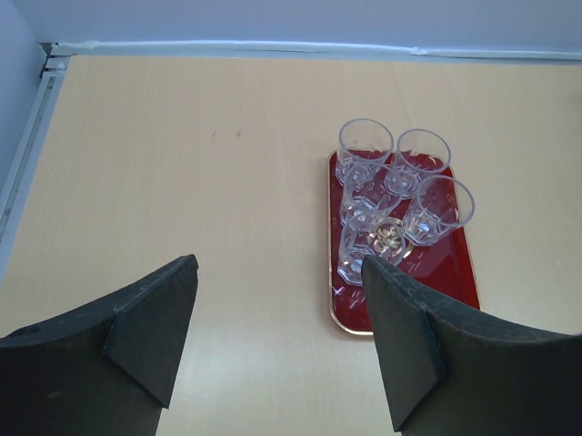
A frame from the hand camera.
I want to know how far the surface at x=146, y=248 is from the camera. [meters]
Somewhere near 0.396 m.
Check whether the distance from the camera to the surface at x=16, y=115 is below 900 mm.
Yes.
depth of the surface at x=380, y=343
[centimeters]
12.6 cm from the camera.
